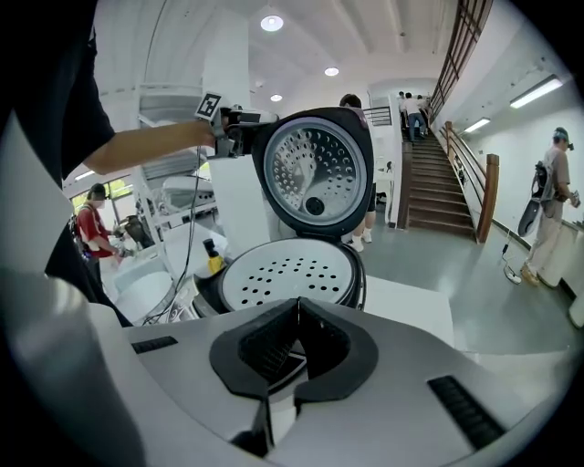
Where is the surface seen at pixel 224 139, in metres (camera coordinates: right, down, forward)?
(-0.163, -0.205, 0.247)

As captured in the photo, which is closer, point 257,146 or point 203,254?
point 257,146

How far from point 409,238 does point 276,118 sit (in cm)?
213.3

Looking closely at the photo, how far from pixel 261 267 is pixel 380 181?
2.46 meters

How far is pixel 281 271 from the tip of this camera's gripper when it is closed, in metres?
0.20

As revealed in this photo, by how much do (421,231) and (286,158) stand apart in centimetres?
243.0

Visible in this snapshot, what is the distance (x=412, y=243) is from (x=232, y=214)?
2.03 metres

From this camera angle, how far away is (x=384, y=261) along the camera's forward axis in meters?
1.30

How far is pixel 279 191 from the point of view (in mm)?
347

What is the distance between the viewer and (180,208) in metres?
0.72

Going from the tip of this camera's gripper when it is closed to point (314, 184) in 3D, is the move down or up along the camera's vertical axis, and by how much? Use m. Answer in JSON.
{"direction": "up", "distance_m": 0.160}

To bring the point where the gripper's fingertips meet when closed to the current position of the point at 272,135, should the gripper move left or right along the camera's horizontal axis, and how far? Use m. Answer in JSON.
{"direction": "left", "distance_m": 0.051}

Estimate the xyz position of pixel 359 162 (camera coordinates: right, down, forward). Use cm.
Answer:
(11.3, -12.9, 22.8)

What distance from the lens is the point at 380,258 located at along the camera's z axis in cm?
136.0

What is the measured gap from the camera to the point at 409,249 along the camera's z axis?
55.26 inches

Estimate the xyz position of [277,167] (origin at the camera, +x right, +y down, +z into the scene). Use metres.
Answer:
(-0.051, -0.157, 0.312)

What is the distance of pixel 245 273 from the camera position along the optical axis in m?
0.28

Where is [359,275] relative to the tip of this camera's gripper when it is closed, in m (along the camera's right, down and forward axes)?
(0.105, 0.017, 0.104)

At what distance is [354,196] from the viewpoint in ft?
0.88

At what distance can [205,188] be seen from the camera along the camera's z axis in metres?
0.88

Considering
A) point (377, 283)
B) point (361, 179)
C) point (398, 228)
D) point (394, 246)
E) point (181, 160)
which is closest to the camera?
point (361, 179)

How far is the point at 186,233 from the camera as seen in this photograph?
1.55m

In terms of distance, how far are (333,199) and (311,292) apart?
19.7cm

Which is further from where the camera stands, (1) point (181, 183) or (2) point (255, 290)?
(1) point (181, 183)

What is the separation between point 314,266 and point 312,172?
0.21 metres

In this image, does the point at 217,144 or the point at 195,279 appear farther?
the point at 217,144

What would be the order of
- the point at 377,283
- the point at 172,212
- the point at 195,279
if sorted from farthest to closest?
the point at 172,212
the point at 377,283
the point at 195,279
